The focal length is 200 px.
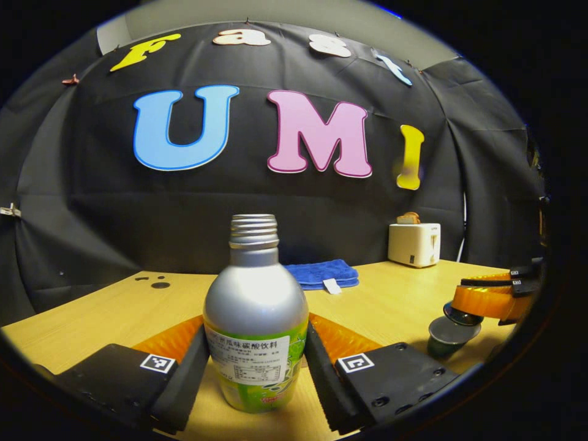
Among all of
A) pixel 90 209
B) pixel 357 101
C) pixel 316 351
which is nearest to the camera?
pixel 316 351

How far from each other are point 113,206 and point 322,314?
0.646 meters

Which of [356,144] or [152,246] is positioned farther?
[356,144]

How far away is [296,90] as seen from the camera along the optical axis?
1.671 ft

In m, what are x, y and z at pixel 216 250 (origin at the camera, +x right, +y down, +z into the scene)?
(-0.224, 0.100, 0.532)

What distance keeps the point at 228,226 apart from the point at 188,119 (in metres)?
0.377

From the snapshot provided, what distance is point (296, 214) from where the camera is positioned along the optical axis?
58.0cm

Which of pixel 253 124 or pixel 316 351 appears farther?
pixel 253 124

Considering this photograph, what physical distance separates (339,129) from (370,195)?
0.270 metres

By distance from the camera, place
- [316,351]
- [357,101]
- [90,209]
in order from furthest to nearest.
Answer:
1. [357,101]
2. [90,209]
3. [316,351]

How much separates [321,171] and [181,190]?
411 millimetres

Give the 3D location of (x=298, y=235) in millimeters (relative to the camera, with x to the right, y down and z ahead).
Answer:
(15, 52, 595)

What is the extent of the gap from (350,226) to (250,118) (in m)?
0.496

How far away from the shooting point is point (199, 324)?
0.108 metres

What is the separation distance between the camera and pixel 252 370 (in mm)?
82

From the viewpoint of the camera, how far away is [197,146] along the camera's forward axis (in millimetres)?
449

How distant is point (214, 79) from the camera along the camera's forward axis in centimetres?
43.0

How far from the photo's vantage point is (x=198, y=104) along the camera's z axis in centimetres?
42.8

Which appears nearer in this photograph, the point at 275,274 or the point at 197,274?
the point at 275,274

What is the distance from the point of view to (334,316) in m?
0.312

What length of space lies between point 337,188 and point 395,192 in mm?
269

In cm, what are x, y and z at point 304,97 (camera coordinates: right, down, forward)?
(5.8, -44.6, 51.5)

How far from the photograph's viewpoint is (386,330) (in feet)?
0.794
